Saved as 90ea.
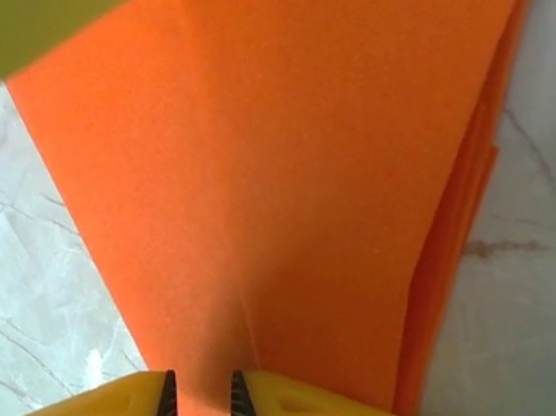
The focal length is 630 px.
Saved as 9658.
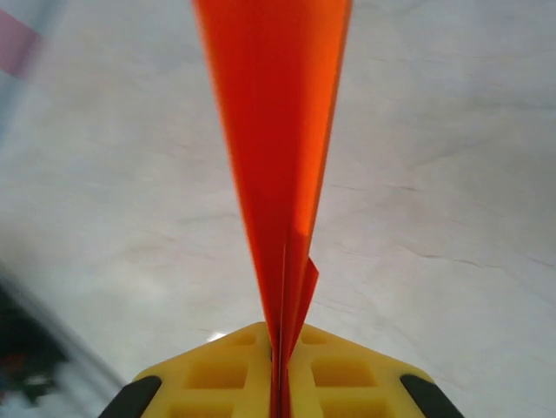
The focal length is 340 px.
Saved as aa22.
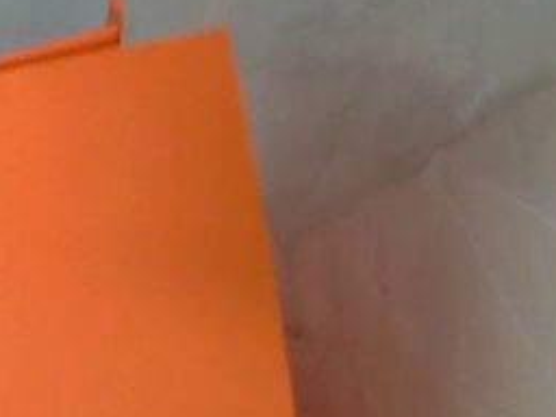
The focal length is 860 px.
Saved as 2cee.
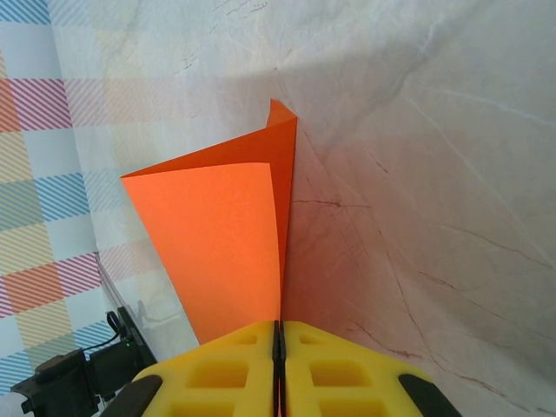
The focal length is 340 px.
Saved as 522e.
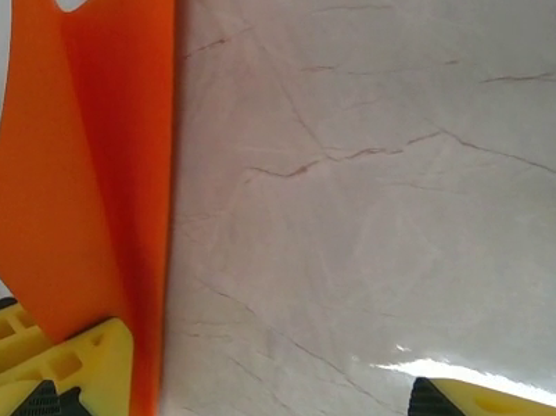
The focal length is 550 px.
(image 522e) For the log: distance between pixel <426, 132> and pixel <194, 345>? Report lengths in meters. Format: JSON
{"value_m": 0.127}
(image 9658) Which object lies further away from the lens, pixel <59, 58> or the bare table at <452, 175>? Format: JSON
{"value": "pixel <59, 58>"}
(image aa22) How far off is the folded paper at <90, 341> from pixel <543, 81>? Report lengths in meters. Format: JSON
{"value_m": 0.081}
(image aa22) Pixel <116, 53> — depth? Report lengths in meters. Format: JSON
{"value_m": 0.114}
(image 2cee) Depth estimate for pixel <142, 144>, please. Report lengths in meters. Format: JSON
{"value_m": 0.291}
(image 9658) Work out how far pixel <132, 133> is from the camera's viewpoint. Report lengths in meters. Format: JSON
{"value_m": 0.417}
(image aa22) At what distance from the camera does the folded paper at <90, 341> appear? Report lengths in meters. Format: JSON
{"value_m": 0.131}
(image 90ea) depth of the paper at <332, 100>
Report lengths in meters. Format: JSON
{"value_m": 0.070}
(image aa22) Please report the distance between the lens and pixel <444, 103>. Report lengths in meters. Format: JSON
{"value_m": 0.154}
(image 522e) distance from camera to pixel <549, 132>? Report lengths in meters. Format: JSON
{"value_m": 0.131}
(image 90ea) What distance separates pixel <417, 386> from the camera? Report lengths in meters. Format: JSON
{"value_m": 0.078}
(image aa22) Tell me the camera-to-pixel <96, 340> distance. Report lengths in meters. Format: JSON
{"value_m": 0.130}
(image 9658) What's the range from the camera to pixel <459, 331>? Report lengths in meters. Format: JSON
{"value_m": 0.236}
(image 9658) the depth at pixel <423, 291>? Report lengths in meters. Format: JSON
{"value_m": 0.251}
